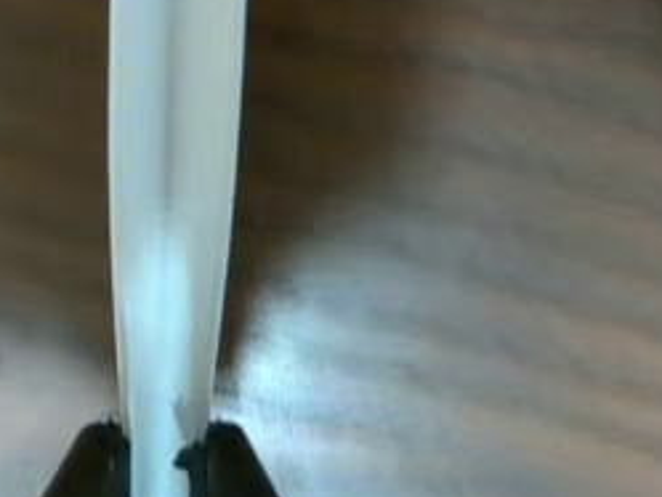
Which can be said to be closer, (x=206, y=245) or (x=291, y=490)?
(x=206, y=245)

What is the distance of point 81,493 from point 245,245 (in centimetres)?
3.2

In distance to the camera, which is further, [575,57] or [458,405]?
[458,405]

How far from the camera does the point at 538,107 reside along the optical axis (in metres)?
0.090

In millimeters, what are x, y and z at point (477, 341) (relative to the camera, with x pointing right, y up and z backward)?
(16, -10, -105)

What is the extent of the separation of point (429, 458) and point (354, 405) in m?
0.013

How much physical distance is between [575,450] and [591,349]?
0.015 metres

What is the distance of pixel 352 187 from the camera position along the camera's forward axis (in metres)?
0.092

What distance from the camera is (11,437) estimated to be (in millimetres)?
105

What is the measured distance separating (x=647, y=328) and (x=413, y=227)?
0.099 ft

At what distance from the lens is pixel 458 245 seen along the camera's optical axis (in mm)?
97

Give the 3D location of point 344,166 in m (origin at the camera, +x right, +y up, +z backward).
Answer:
(0.001, 0.009, -0.090)

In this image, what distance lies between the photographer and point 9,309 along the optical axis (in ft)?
0.311

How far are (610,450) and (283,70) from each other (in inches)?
2.54

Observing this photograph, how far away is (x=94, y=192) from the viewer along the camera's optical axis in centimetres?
8.8

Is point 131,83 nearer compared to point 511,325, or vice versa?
point 131,83

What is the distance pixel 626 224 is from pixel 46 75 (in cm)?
6.2

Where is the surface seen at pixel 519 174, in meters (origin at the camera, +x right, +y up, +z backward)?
(0.019, 0.008, -0.094)

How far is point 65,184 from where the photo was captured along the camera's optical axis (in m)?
0.087

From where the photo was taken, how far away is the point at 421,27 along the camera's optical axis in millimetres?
84

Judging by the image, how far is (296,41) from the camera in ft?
0.271
